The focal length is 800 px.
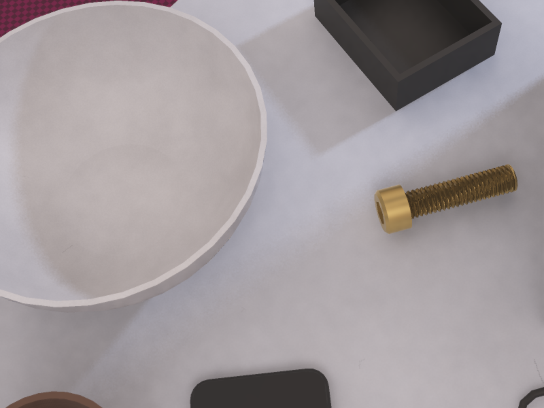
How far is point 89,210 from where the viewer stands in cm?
46.6

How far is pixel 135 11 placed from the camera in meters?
0.45

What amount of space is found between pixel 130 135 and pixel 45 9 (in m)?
1.22

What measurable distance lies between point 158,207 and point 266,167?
6.7cm

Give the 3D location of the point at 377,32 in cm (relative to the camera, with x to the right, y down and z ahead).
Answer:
(6.6, -10.8, 50.8)

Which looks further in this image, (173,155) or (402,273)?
(173,155)

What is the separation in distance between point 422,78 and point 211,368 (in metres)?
0.20

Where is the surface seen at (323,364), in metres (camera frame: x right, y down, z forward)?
(0.026, 0.083, 0.415)

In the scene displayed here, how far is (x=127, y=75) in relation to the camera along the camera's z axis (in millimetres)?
480

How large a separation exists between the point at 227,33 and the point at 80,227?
0.525 ft

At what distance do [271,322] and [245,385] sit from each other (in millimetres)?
39

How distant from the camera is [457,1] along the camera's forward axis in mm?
493

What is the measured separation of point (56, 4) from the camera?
1.60 m

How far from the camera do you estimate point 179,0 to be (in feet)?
1.77

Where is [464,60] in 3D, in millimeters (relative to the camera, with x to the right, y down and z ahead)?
(115, -86, 479)

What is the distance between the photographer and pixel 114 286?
430 mm

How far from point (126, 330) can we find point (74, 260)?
0.169 feet

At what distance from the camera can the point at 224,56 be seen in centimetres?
43.8

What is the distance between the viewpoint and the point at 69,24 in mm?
458
